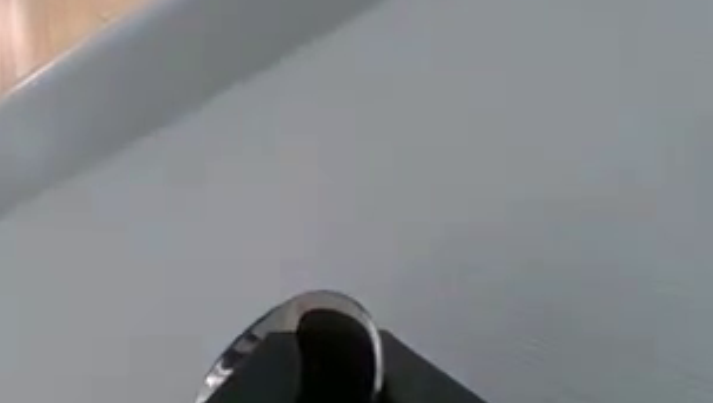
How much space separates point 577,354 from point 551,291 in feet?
0.036

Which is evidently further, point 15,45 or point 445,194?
point 15,45

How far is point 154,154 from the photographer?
6.93 inches

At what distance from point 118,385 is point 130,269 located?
0.026 meters

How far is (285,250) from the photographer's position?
0.146m

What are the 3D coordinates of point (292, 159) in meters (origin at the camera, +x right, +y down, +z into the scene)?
(-0.013, -0.009, 0.157)

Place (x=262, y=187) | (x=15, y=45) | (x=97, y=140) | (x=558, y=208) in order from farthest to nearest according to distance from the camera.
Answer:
1. (x=15, y=45)
2. (x=97, y=140)
3. (x=262, y=187)
4. (x=558, y=208)

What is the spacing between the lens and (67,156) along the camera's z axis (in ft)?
0.598

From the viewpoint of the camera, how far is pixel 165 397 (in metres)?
0.138

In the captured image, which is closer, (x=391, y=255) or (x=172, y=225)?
(x=391, y=255)

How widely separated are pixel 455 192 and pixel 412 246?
1.2cm

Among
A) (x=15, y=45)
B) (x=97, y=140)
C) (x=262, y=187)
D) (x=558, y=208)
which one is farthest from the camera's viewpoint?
(x=15, y=45)

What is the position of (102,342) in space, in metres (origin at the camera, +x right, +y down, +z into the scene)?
(-0.053, 0.029, 0.153)

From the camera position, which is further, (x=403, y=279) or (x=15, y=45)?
(x=15, y=45)

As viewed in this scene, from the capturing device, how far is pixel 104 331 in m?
0.154

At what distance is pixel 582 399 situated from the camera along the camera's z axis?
11.1cm

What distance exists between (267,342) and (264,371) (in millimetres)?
10

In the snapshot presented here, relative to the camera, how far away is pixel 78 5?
8.94 inches

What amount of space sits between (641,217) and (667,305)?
0.58 inches

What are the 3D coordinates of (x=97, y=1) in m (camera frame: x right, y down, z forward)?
(-0.078, -0.060, 0.224)

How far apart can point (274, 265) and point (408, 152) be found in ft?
0.108

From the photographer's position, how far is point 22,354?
16.0 cm

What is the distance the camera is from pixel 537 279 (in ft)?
0.406
